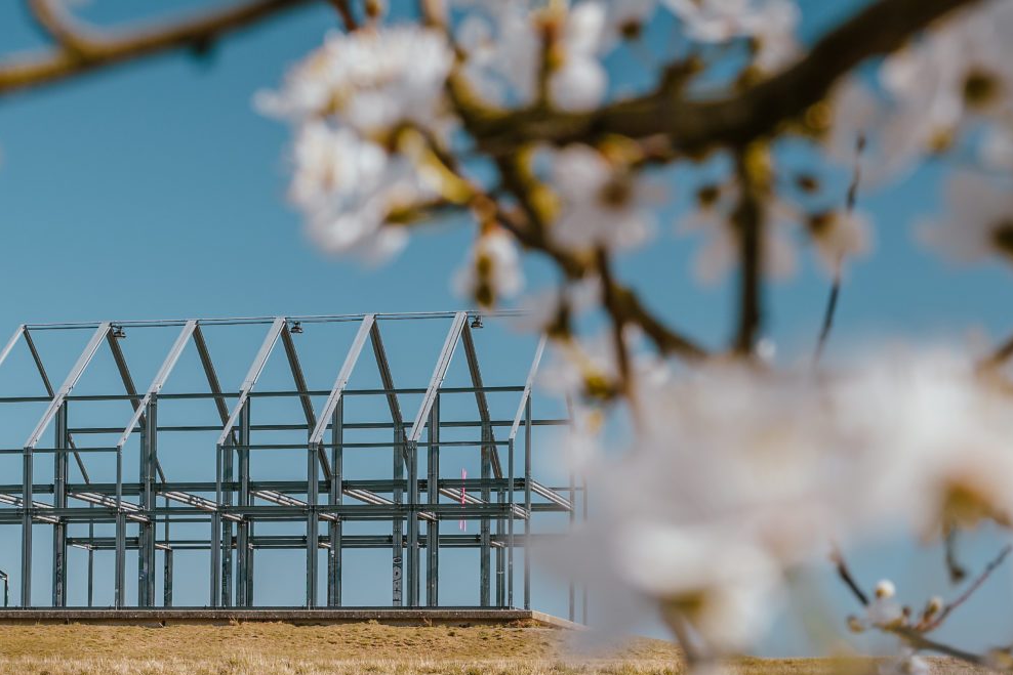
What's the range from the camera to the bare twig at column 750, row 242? about 0.27 meters
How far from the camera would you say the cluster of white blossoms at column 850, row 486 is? about 0.20 meters
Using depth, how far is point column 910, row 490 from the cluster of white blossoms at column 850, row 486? about 0.01 meters
